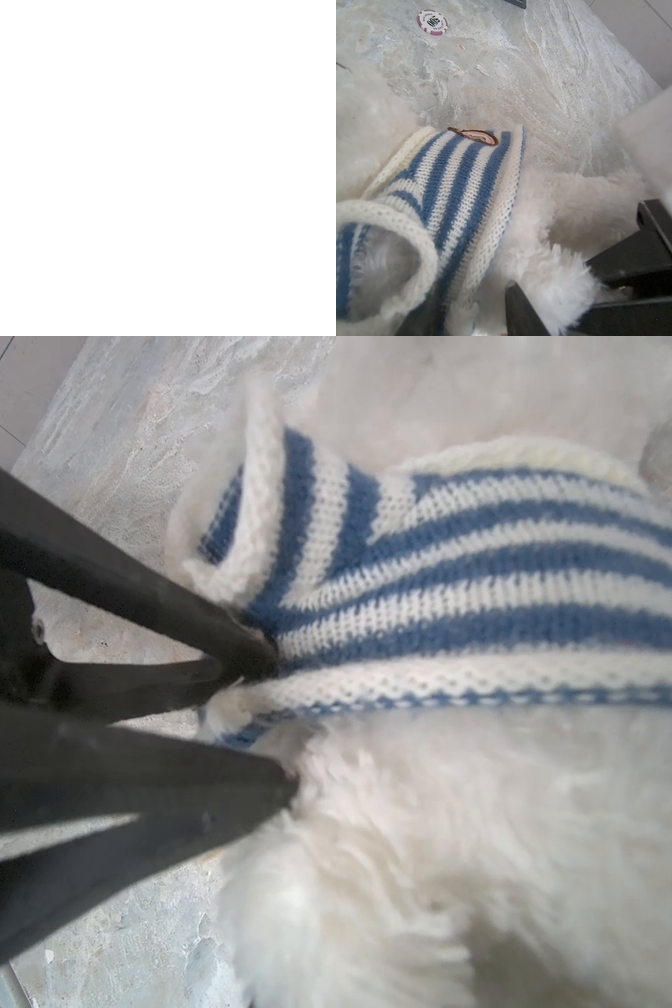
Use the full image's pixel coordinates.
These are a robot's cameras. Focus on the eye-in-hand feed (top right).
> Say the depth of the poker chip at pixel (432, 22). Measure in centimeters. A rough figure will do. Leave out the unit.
27
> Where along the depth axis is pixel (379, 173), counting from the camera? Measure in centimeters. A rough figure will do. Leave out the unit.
10
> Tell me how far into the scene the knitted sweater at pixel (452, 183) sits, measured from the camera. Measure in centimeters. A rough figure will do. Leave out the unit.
10
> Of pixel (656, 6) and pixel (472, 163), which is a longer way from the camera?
pixel (656, 6)
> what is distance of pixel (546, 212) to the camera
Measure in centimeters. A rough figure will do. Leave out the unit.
12
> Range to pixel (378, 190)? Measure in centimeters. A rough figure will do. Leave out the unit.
9
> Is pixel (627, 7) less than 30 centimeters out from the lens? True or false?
False.
